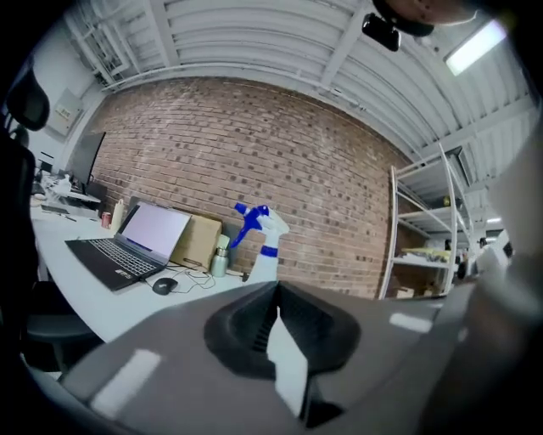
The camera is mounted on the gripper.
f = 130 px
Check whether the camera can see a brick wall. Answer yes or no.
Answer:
Yes
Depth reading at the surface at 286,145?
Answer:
90.7 centimetres
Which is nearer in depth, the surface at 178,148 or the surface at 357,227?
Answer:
The surface at 178,148
